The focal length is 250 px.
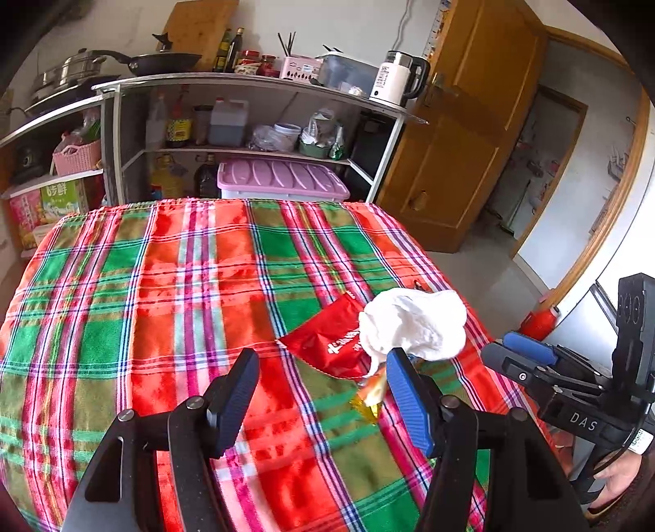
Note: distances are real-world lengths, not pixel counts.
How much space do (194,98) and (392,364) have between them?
1218mm

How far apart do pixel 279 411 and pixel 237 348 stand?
0.060 meters

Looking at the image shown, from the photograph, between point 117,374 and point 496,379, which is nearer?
point 117,374

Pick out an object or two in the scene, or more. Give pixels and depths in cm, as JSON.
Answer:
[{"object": "plaid tablecloth", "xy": [164, 295], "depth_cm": 19.6}]

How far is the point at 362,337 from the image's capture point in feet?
0.598

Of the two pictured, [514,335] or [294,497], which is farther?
[514,335]

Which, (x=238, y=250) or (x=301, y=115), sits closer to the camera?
(x=238, y=250)

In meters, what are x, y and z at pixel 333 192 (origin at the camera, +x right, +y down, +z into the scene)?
(0.035, -0.379, 0.963)

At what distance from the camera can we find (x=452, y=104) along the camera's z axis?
814 mm

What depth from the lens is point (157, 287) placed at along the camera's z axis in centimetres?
19.8

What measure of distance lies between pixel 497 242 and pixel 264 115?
8.465 feet

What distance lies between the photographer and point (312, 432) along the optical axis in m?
0.153

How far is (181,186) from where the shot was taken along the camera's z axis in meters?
0.970

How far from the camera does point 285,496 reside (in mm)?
115

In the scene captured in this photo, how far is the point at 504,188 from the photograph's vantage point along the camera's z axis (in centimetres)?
247.6

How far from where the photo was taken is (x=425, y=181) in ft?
3.690

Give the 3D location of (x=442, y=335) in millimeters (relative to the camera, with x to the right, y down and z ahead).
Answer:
(104, 44, 203)

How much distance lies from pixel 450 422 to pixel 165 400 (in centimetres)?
16.9
